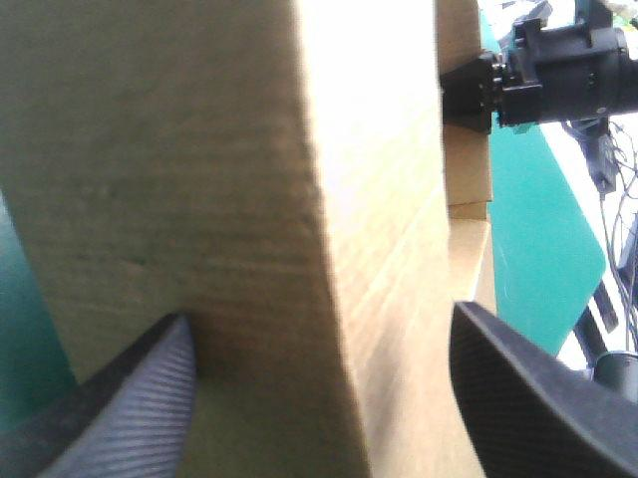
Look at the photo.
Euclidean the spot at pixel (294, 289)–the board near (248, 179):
2.4 cm.
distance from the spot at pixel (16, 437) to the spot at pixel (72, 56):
7.5 cm.
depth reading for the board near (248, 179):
9.5 cm.
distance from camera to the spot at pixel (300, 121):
8.6 cm.
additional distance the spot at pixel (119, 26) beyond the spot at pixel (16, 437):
2.8 cm.
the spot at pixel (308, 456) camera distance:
11.4 cm.
